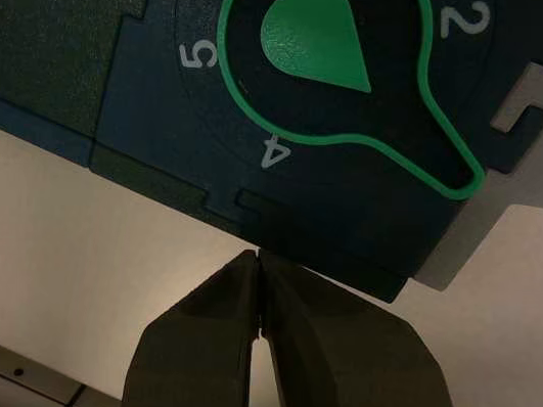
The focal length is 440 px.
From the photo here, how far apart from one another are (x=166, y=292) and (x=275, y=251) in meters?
0.147

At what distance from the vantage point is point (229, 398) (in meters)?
0.070

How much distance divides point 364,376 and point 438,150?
6.2cm

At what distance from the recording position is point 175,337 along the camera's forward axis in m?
0.080

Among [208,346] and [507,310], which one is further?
[507,310]

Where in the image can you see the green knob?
(313, 36)

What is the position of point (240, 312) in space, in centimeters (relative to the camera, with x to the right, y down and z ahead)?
(-0.7, 2.3, 9.3)

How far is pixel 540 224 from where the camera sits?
20.9cm

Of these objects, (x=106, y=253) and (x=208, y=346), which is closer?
(x=208, y=346)

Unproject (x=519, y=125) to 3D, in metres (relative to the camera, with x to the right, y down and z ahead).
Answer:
(0.058, -0.019, 0.106)

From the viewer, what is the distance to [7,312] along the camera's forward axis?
0.288 m

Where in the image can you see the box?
(140, 107)

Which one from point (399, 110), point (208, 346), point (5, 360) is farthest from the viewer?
point (5, 360)

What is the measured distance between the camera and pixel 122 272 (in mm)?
258

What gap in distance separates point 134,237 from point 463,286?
177mm

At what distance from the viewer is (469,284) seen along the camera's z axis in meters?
0.228

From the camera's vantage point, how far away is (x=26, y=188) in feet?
0.803

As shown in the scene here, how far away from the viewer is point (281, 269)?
0.118 m

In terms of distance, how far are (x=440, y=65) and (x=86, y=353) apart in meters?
0.284
